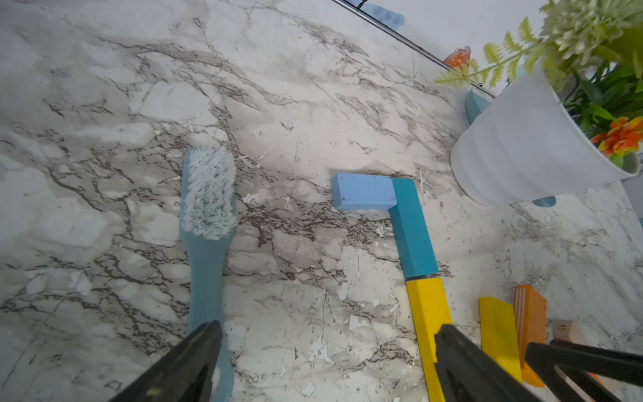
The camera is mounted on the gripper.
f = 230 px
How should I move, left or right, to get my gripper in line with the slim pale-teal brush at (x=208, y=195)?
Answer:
Easy: left.
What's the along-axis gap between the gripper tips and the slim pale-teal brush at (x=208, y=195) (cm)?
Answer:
The slim pale-teal brush at (x=208, y=195): 7.9 centimetres.
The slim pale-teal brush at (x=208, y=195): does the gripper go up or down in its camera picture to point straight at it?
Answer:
Up, as the camera sees it.
